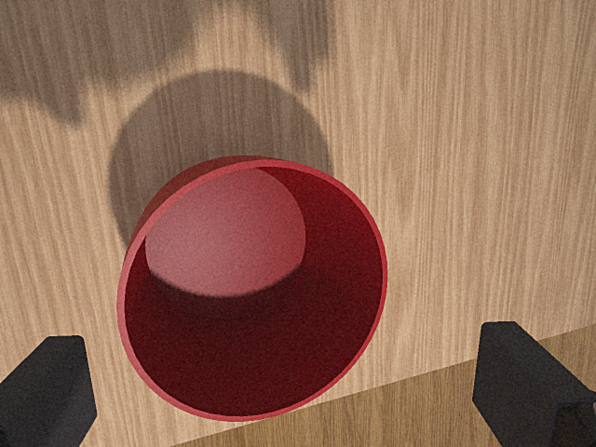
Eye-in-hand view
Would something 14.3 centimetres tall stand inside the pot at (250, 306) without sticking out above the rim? No.
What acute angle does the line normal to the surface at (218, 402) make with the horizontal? About 0°.
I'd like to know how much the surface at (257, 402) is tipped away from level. About 90°.
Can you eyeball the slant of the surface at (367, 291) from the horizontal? About 89°.
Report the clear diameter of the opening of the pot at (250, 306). About 13.0 centimetres.
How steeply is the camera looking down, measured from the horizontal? About 67°.
